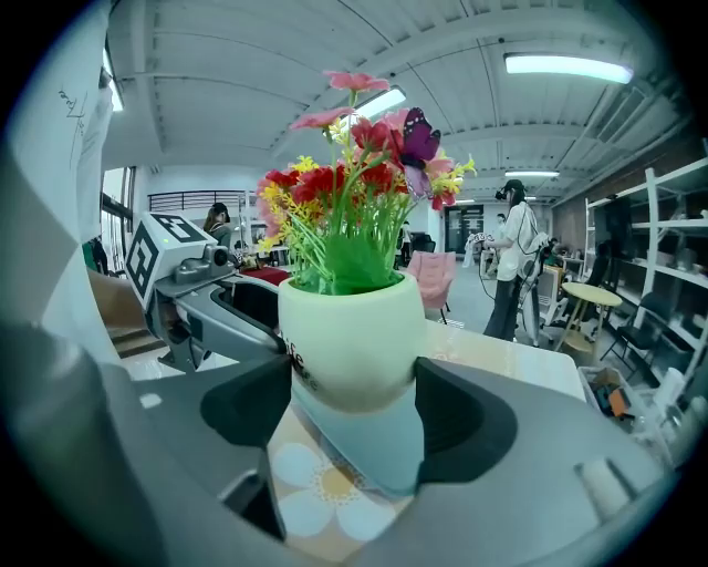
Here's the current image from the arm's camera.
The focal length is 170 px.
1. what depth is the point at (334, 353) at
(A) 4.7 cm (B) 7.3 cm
B
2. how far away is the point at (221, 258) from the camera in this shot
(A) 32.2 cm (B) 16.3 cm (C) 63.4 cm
B
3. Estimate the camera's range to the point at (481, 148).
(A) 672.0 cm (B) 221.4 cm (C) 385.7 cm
B
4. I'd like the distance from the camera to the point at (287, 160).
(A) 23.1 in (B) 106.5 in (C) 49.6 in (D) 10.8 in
B
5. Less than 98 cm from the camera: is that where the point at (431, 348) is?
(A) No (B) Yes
B
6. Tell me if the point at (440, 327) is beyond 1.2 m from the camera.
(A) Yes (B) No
B
